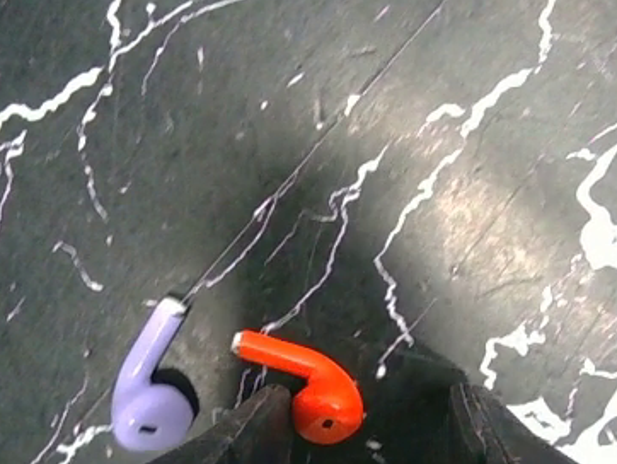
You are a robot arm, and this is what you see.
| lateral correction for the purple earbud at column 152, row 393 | left |
